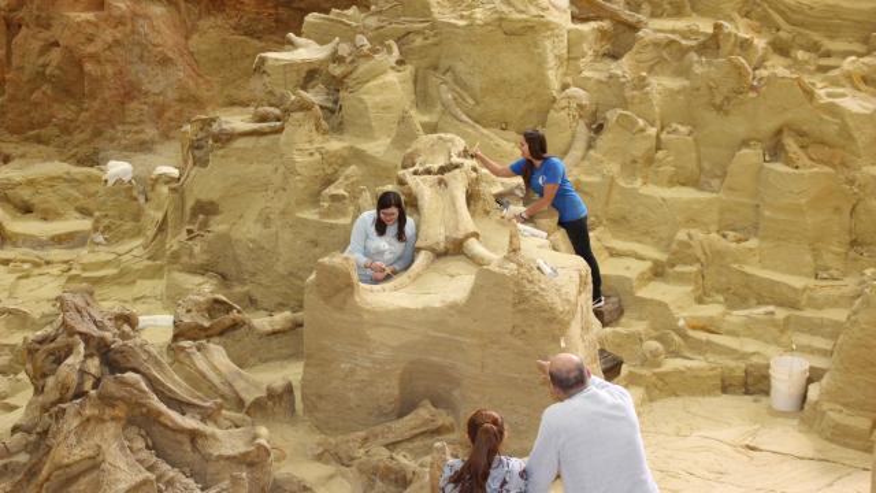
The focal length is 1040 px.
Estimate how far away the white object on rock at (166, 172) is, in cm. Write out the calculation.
Endpoints: (152, 170), (180, 172)
Actual size ≈ 31.1 cm
Size in the image = √((180 - 152)² + (172 - 170)²) = 28 px
Distance = focal length · actual size / size in the image = 1040 · 31.1 / 28 = 1155.1 cm
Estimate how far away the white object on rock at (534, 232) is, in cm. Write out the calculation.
Endpoints: (516, 226), (547, 237)
Actual size ≈ 25.0 cm
Size in the image = √((547 - 516)² + (237 - 226)²) = 33 px
Distance = focal length · actual size / size in the image = 1040 · 25.0 / 33 = 787.9 cm
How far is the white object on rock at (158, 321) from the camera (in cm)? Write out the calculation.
Endpoints: (137, 322), (173, 319)
Actual size ≈ 31.4 cm
Size in the image = √((173 - 137)² + (322 - 319)²) = 36 px
Distance = focal length · actual size / size in the image = 1040 · 31.4 / 36 = 907.1 cm
